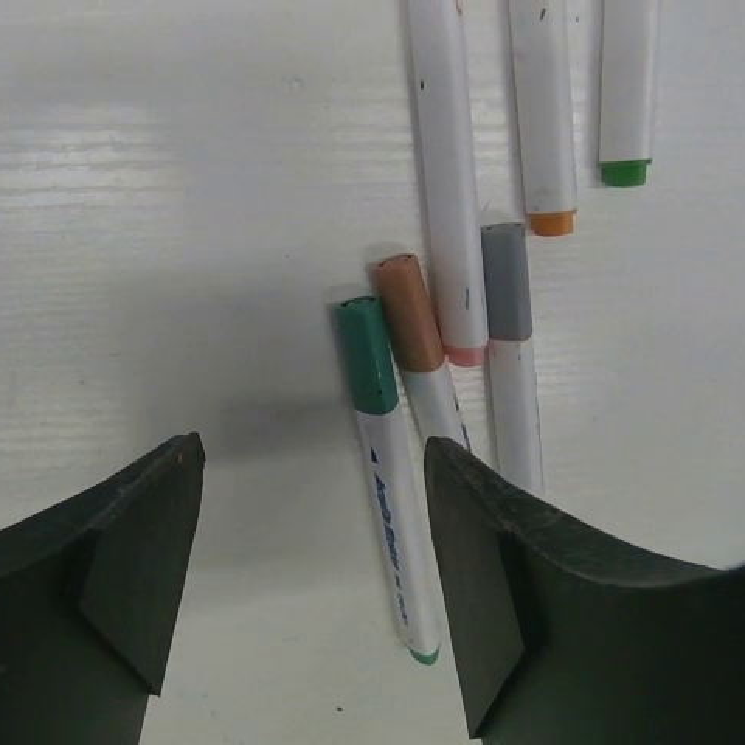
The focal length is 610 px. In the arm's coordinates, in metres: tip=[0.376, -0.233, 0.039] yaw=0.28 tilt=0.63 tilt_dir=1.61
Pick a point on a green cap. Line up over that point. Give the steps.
Green cap: at (360, 325)
Going straight down, the gripper lands at: (302, 418)
Offset right in the image ~ 0.015 m
Offset up in the image ~ 0.027 m
Image right, in the arm's axes = (cos(yaw), sin(yaw)) = (cos(0.28), sin(0.28)) = (0.961, 0.276)
Image up, in the arm's axes = (-sin(yaw), cos(yaw)) = (-0.276, 0.961)
Move = offset right * image right + offset up * image up = 0.015 * (0.961, 0.276) + 0.027 * (-0.276, 0.961) = (0.007, 0.030) m
New position = tip + move = (0.376, -0.233) + (0.007, 0.030) = (0.383, -0.203) m
Distance to move = sqrt(0.007**2 + 0.030**2) = 0.031 m
Lined up before moving (within 0.02 m)? 0.031 >= 0.02, so no
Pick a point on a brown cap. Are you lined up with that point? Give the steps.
Brown cap: at (413, 329)
Going straight down, the gripper lands at: (302, 418)
Offset right in the image ~ 0.029 m
Offset up in the image ~ 0.025 m
Image right, in the arm's axes = (cos(yaw), sin(yaw)) = (cos(0.28), sin(0.28)) = (0.961, 0.276)
Image up, in the arm's axes = (-sin(yaw), cos(yaw)) = (-0.276, 0.961)
Move = offset right * image right + offset up * image up = 0.029 * (0.961, 0.276) + 0.025 * (-0.276, 0.961) = (0.021, 0.032) m
New position = tip + move = (0.376, -0.233) + (0.021, 0.032) = (0.397, -0.201) m
Distance to move = sqrt(0.021**2 + 0.032**2) = 0.038 m
Lined up (within 0.02 m)? 0.038 >= 0.02, so no
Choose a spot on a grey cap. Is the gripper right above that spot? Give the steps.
Grey cap: at (506, 263)
Going straight down, the gripper lands at: (302, 418)
Offset right in the image ~ 0.053 m
Offset up in the image ~ 0.042 m
Image right, in the arm's axes = (cos(yaw), sin(yaw)) = (cos(0.28), sin(0.28)) = (0.961, 0.276)
Image up, in the arm's axes = (-sin(yaw), cos(yaw)) = (-0.276, 0.961)
Move = offset right * image right + offset up * image up = 0.053 * (0.961, 0.276) + 0.042 * (-0.276, 0.961) = (0.039, 0.055) m
New position = tip + move = (0.376, -0.233) + (0.039, 0.055) = (0.415, -0.178) m
Distance to move = sqrt(0.039**2 + 0.055**2) = 0.067 m
Lined up (within 0.02 m)? 0.067 >= 0.02, so no
